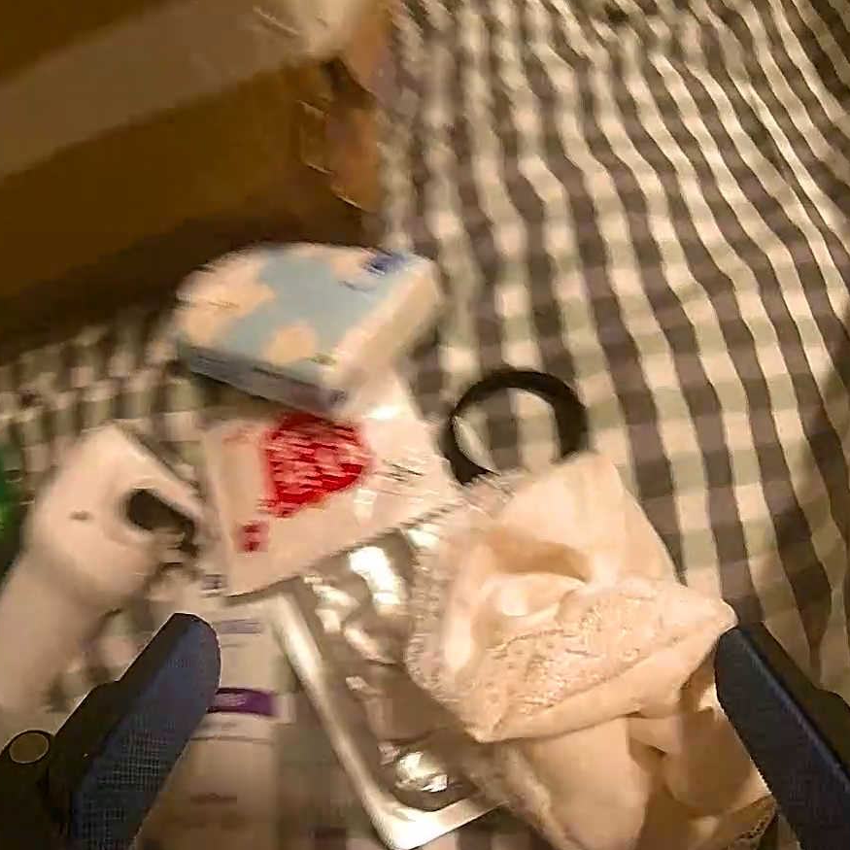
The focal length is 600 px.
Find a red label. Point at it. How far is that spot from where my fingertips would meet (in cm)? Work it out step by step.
Where the fingertips would meet: pixel (475, 610), depth ≈ 12.9 cm
Red label: pixel (316, 457), depth ≈ 15.6 cm
Ahead = object depth − fingertip depth = 15.6 − 12.9 = 2.7 cm
Right of the fingertips ≈ -4.3 cm
Down from the fingertips ≈ -3.4 cm
Total distance = √(ahead² + right² + down²) = √(2.7² + (-4.3)² + (-3.4)²) = 6.1 cm
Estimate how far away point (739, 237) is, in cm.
17.9
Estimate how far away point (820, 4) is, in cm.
19.4
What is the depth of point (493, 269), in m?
0.183
